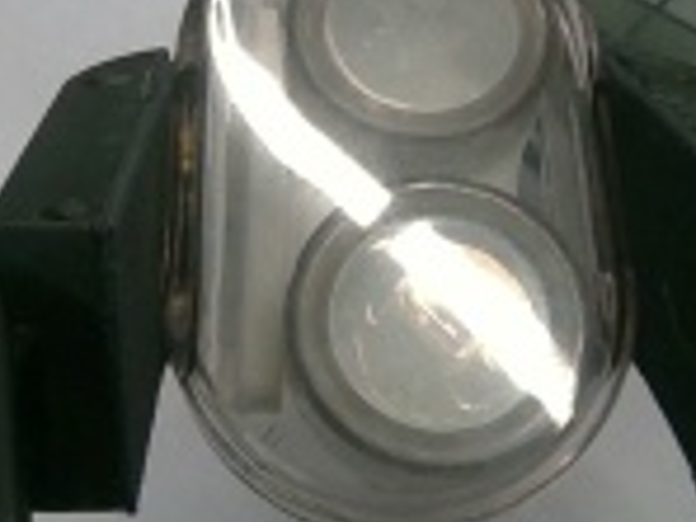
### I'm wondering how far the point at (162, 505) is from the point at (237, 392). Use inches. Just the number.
3

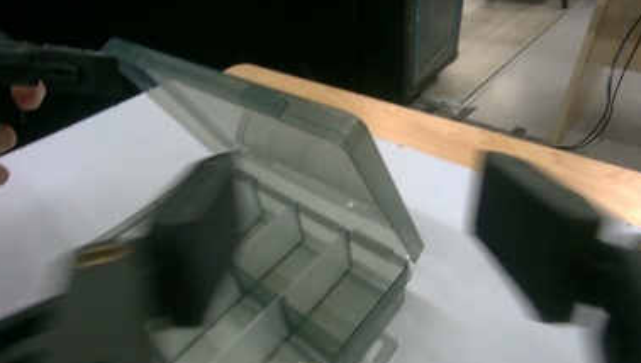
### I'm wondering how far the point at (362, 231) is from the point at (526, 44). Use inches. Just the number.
100

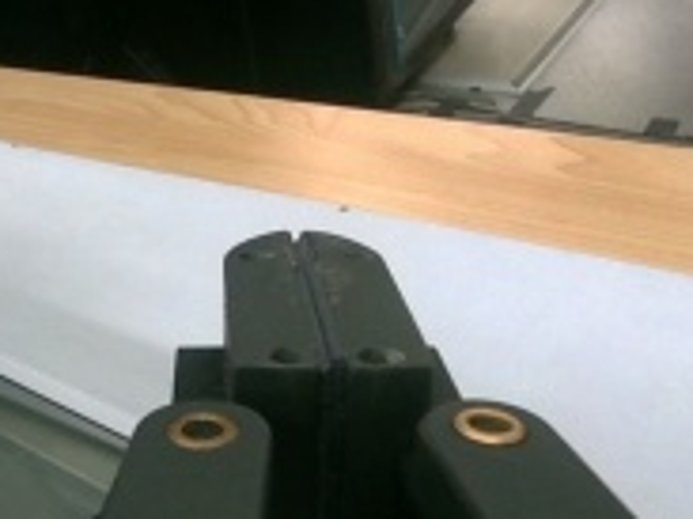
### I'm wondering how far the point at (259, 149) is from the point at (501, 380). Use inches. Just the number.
8

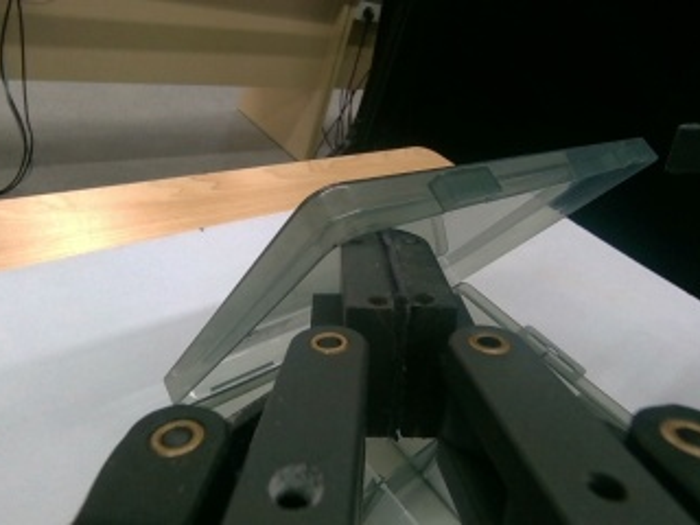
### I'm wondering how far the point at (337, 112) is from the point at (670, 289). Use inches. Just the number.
64

